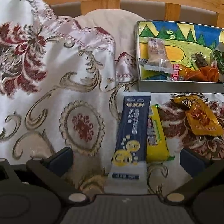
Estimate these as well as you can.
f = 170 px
The orange pouch located at [202, 120] is how far from the yellow wrapper located at [156, 135]? No need to be exact.
=> 8 cm.
Find the distance between the long dark blue packet located at [131, 132] and the camera. No need to be exact.
=> 22 cm.
Given pixel [54, 182] and the yellow wrapper located at [156, 135], return the one closer to the camera.
=> Pixel [54, 182].
So how far away from us is pixel [181, 167] in this picture? No need to be exact.
=> 19 cm.
Tell me the depth offset from pixel [143, 112] to pixel [162, 48]. No need to be exact.
=> 8 cm.
what depth is the orange pouch located at [202, 120] at
No need to be exact.
=> 23 cm.
Guess how far the big pillow located at [19, 69] is from the lens. No need to be exact.
=> 25 cm.
